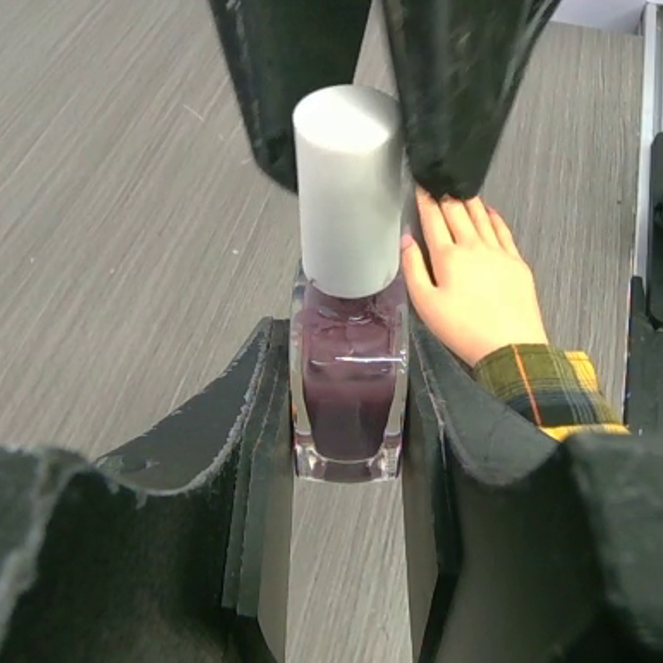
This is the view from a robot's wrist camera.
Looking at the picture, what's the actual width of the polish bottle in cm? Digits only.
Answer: 1.8
